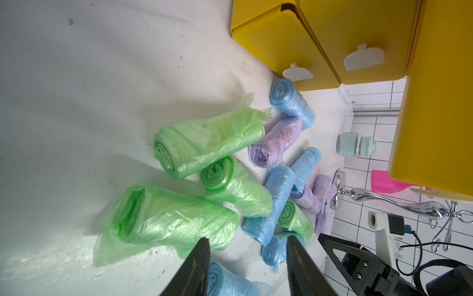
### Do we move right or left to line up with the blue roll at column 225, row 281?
left

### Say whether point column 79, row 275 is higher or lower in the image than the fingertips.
lower

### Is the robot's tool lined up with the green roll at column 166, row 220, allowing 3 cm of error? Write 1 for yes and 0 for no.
0

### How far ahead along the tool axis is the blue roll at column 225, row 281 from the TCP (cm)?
3.3

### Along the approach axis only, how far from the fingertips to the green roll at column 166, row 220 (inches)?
0.8

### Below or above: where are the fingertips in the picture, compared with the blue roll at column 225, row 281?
above

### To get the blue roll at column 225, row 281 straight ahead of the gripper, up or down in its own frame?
down

